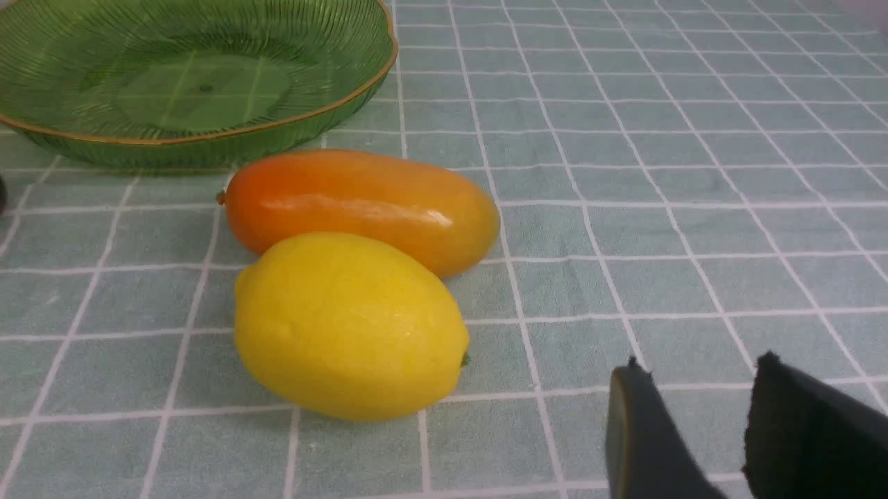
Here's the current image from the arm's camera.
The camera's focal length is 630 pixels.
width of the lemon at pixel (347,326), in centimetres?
8
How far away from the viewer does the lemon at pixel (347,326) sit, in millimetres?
203
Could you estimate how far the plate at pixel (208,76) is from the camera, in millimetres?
421
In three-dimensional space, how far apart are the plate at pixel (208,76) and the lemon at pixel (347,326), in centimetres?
29
